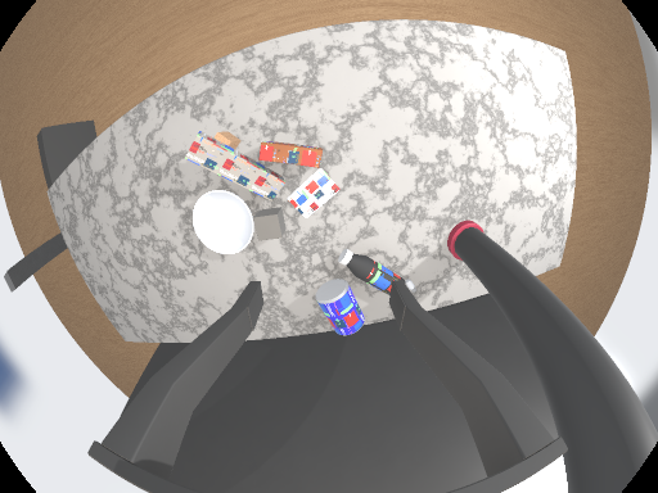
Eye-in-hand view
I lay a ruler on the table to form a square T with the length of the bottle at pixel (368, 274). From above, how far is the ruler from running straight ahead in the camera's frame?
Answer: roughly 34°
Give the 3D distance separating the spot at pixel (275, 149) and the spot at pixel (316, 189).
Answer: roughly 4.6 inches
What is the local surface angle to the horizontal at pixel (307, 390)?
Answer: roughly 90°
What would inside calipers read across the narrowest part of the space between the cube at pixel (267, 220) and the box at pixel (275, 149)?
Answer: roughly 3.6 inches
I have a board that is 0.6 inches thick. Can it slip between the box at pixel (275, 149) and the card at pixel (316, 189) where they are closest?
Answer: no
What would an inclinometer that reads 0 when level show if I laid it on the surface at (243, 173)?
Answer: roughly 26°
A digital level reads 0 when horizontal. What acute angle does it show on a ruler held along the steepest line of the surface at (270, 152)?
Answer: roughly 0°
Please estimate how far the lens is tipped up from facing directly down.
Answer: roughly 26°
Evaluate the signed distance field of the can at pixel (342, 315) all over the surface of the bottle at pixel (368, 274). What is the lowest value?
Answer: roughly 0.8 inches
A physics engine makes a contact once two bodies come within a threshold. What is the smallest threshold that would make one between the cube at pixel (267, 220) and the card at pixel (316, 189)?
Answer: roughly 0.7 inches
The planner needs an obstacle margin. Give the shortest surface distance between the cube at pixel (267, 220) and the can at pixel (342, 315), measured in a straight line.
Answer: roughly 5.6 inches
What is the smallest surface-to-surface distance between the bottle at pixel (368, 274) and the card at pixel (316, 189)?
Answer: roughly 3.7 inches
